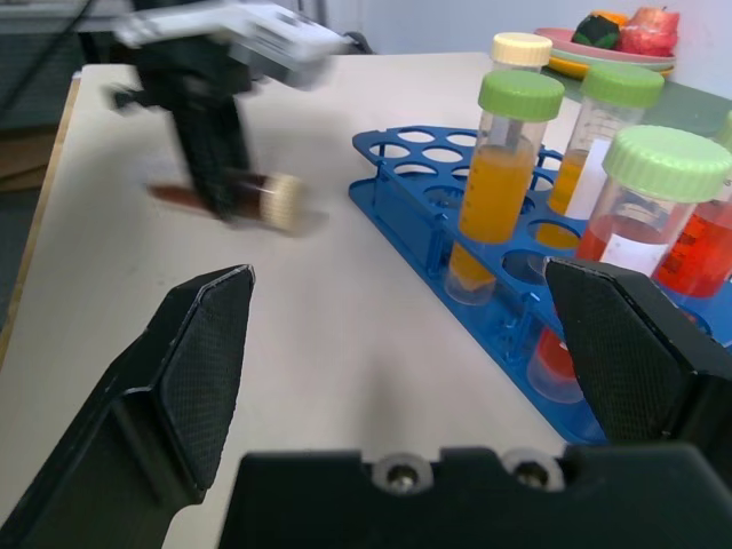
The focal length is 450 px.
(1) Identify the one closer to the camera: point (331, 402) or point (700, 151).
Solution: point (700, 151)
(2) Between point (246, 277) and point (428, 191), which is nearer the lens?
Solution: point (246, 277)
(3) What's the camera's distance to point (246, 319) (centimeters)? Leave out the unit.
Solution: 9.7
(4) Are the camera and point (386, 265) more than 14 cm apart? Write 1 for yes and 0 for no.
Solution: 1
